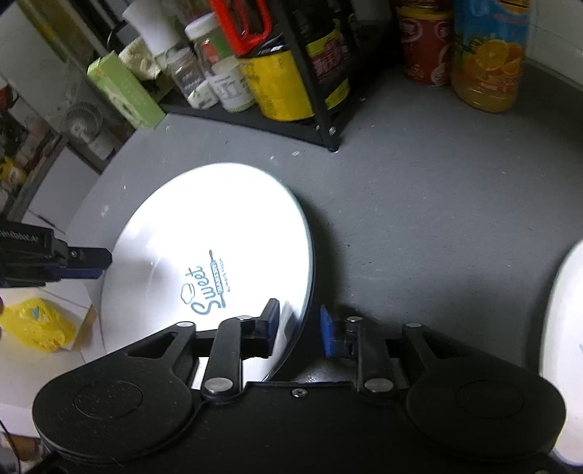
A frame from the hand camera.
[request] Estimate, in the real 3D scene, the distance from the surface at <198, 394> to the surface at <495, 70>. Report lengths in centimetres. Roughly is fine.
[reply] 30 centimetres
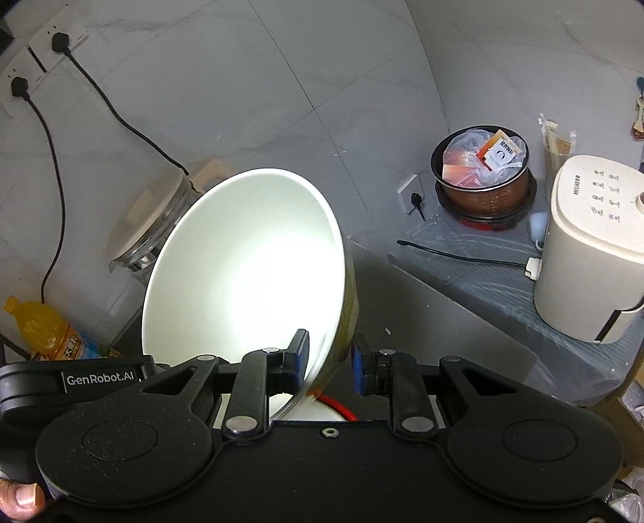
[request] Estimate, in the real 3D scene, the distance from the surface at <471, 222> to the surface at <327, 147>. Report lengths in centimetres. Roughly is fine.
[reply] 34 centimetres
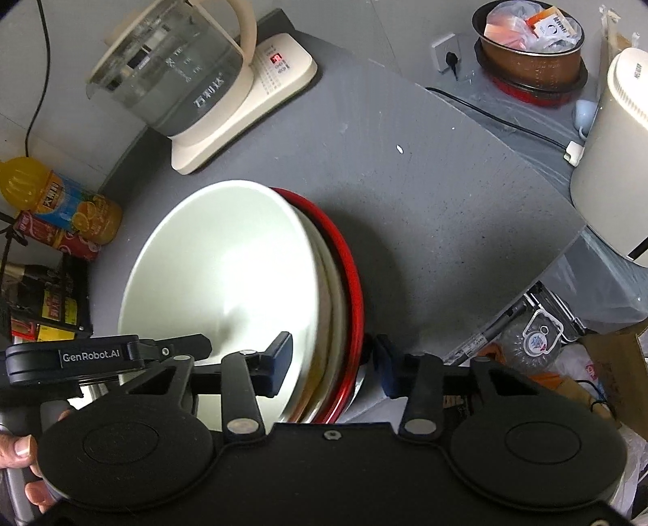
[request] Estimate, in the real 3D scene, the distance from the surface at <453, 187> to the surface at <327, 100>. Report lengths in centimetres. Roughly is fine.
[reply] 16 centimetres
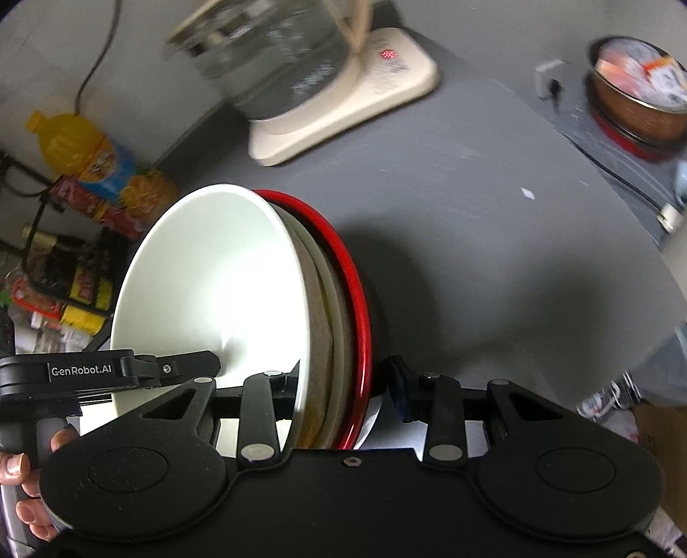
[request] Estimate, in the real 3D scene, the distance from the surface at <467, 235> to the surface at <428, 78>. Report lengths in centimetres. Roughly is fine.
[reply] 16 centimetres
